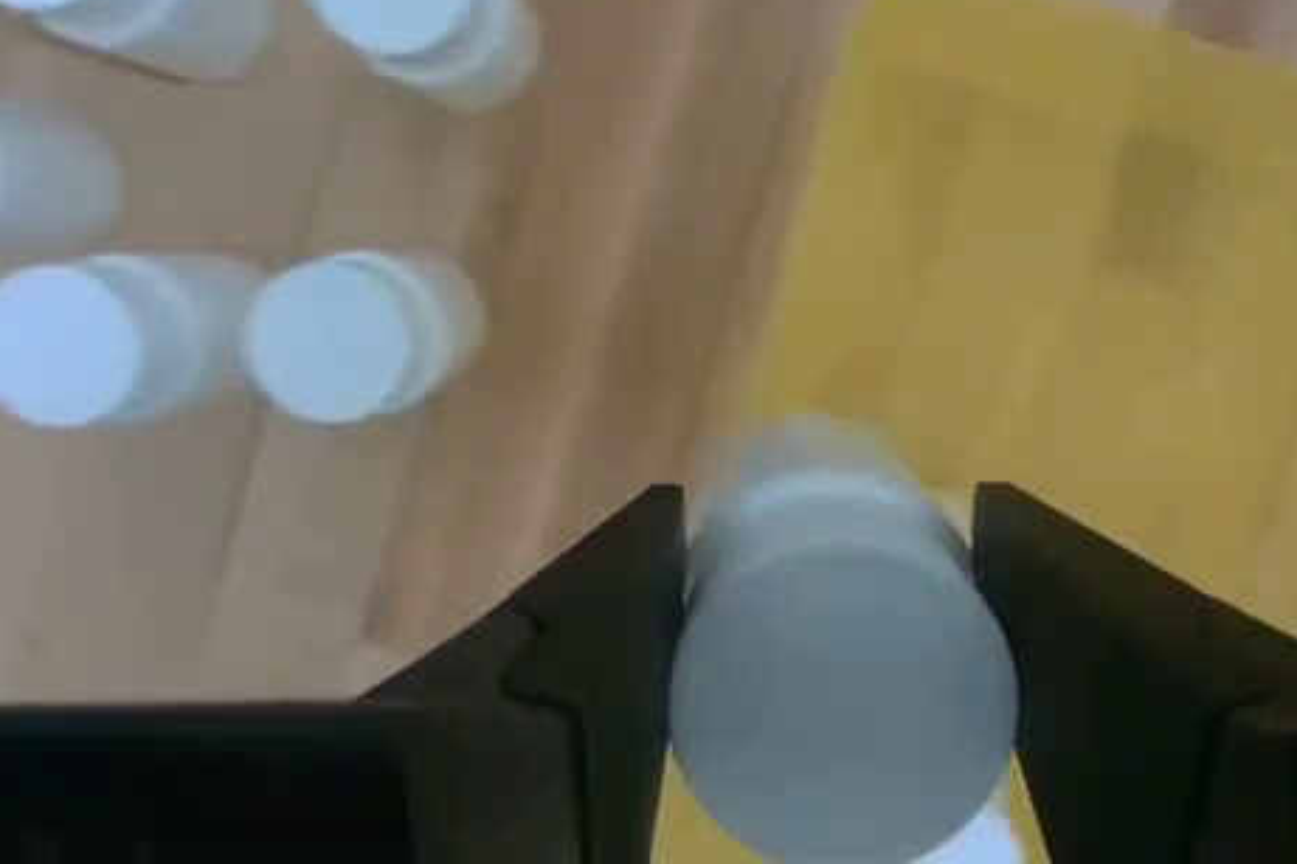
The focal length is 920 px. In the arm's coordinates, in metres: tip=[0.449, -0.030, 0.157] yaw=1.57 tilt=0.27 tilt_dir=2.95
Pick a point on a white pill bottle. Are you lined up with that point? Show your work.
White pill bottle: at (842, 654)
Where the gripper would land: (833, 517)
Gap right in the image ≈ -0.002 m
Gap up in the image ≈ -0.007 m
Image right, in the arm's axes = (cos(yaw), sin(yaw)) = (cos(1.57), sin(1.57)) = (0.001, 1.000)
Image up, in the arm's axes = (-sin(yaw), cos(yaw)) = (-1.000, 0.001)
Move = gap right × image right + gap up × image up = -0.002 × (0.001, 1.000) + (-0.007) × (-1.000, 0.001) = (0.007, -0.002) m
Goal = tip + move = (0.449, -0.030) + (0.007, -0.002) = (0.456, -0.032) m
Length of the move = √(0.007² + (-0.002)²) = 0.007 m
Lined up (within 0.02 m)? 0.007 < 0.02, so yes
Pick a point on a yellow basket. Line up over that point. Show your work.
Yellow basket: at (1222, 299)
Where the gripper would land: (833, 517)
Gap right in the image ≈ 0.146 m
Gap up in the image ≈ 0.022 m
Image right, in the arm's axes = (cos(yaw), sin(yaw)) = (cos(1.57), sin(1.57)) = (0.001, 1.000)
Image up, in the arm's axes = (-sin(yaw), cos(yaw)) = (-1.000, 0.001)
Move = gap right × image right + gap up × image up = 0.146 × (0.001, 1.000) + 0.022 × (-1.000, 0.001) = (-0.022, 0.146) m
Goal = tip + move = (0.449, -0.030) + (-0.022, 0.146) = (0.427, 0.116) m
Length of the move = √((-0.022)² + 0.146²) = 0.148 m
Lined up before moving (within 0.02 m)? 0.148 ≥ 0.02, so no
